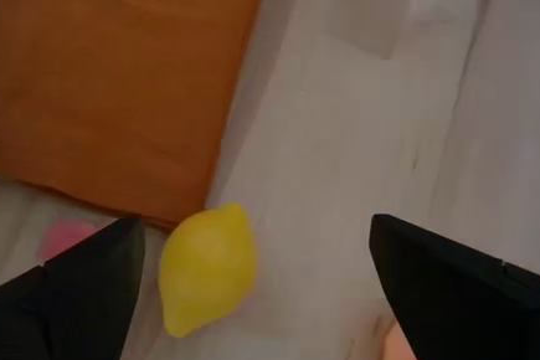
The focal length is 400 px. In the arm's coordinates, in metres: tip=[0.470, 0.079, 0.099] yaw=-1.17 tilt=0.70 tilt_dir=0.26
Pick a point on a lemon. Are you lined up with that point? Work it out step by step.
Lemon: pixel (206, 266)
Spot straight below the gripper: (230, 263)
Error right in the picture ≈ -0.010 m
Error up in the picture ≈ -0.001 m
Picture right, in the arm's axes = (cos(yaw), sin(yaw)) = (cos(-1.17), sin(-1.17)) = (0.390, -0.921)
Picture up, in the arm's axes = (-sin(yaw), cos(yaw)) = (0.921, 0.390)
Move = error right × picture right + error up × picture up = -0.010 × (0.390, -0.921) + (-0.001) × (0.921, 0.390) = (-0.005, 0.009) m
Goal = tip + move = (0.470, 0.079) + (-0.005, 0.009) = (0.465, 0.088) m
Length of the move = √((-0.005)² + 0.009²) = 0.010 m
Lined up (within 0.02 m)? 0.010 < 0.02, so yes
